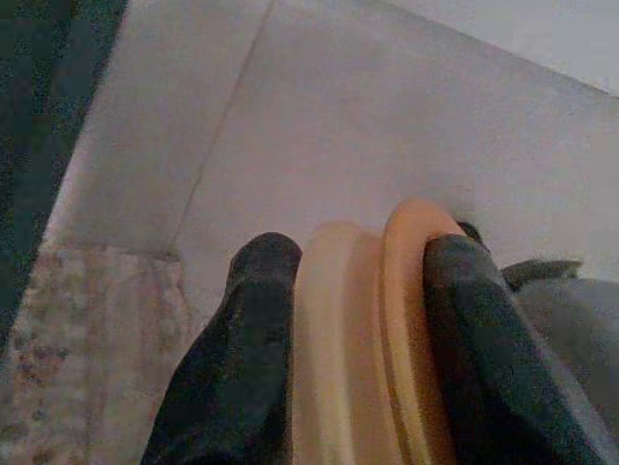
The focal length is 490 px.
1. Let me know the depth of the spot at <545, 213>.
0.579 m
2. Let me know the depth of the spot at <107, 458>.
0.547 m
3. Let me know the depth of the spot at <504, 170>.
0.582 m
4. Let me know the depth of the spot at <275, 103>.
0.614 m
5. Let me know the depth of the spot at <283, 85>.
0.612 m
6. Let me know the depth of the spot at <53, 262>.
0.588 m
